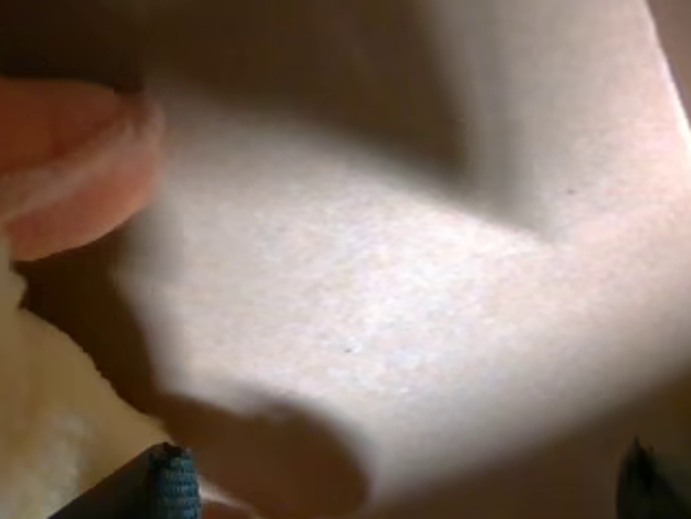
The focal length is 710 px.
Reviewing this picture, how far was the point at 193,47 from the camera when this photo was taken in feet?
0.342

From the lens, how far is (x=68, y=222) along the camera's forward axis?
0.100 m

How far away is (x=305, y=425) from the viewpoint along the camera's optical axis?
0.439 feet

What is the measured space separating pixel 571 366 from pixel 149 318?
0.248 feet

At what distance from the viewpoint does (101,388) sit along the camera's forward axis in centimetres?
11.7

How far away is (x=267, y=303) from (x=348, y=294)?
0.014 metres

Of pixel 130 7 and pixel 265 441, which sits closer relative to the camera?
pixel 130 7

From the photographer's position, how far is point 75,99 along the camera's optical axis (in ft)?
0.326

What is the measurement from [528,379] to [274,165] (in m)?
0.061

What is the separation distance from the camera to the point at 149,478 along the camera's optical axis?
0.279 ft

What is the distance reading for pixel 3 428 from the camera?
3.67 inches

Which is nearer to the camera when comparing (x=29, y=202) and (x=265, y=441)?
(x=29, y=202)

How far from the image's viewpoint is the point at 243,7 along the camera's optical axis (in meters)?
0.102

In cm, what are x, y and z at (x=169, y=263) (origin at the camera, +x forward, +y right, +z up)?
(11.8, -2.8, -0.1)

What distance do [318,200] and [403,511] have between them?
6.7cm

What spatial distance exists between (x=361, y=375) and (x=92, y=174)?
58 millimetres

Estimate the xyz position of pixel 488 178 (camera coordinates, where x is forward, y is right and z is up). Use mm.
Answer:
(116, 24, 13)

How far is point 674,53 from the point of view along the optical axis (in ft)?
0.349

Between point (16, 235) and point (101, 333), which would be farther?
point (101, 333)

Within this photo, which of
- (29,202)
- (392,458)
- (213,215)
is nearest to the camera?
(29,202)

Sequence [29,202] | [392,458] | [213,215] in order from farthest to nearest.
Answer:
[392,458] > [213,215] > [29,202]

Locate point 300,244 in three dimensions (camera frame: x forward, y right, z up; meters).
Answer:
(0.118, -0.007, 0.003)

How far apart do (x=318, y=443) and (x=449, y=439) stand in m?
0.025
